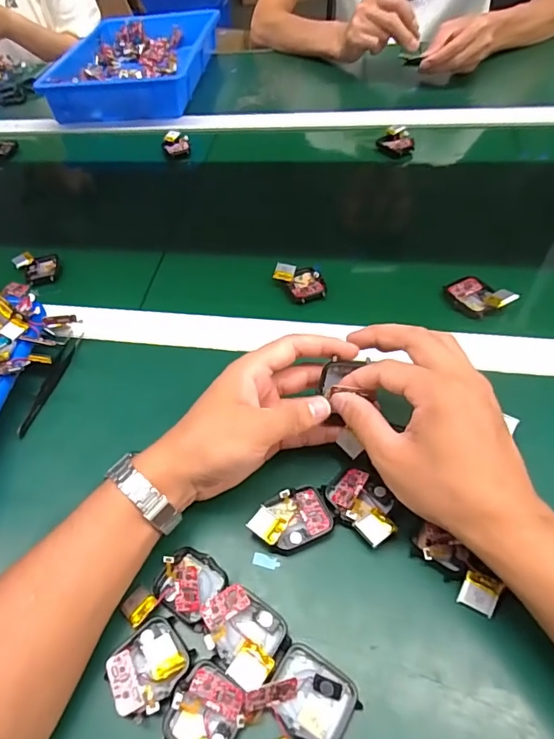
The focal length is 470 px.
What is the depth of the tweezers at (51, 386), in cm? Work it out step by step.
Edge pixels: (75, 338), (18, 437)
Real span parallel to the image plane: about 10.5 cm
Span in pixels = sqrt((75 - 18)^2 + (437 - 338)^2) = 114 px
Depth = focal length * real span / span in pixels = 470 * 10.5 / 114 = 43.3 cm
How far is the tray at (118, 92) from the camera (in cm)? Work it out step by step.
Edge pixels: (36, 79), (208, 63)
Real span parallel to the image plane: about 31.5 cm
Span in pixels = sqrt((208 - 36)^2 + (79 - 63)^2) = 173 px
Depth = focal length * real span / span in pixels = 470 * 31.5 / 173 = 85.6 cm
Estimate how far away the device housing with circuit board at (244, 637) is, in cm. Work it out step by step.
Edge pixels: (205, 602), (273, 670)
Real span parallel to the image plane: about 5.6 cm
Span in pixels = sqrt((273 - 205)^2 + (670 - 602)^2) = 96 px
Depth = focal length * real span / span in pixels = 470 * 5.6 / 96 = 27.4 cm
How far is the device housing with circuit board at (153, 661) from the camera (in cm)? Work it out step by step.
Edge pixels: (114, 707), (183, 644)
Real span parallel to the image plane: about 5.4 cm
Span in pixels = sqrt((183 - 114)^2 + (707 - 644)^2) = 93 px
Depth = focal length * real span / span in pixels = 470 * 5.4 / 93 = 27.3 cm
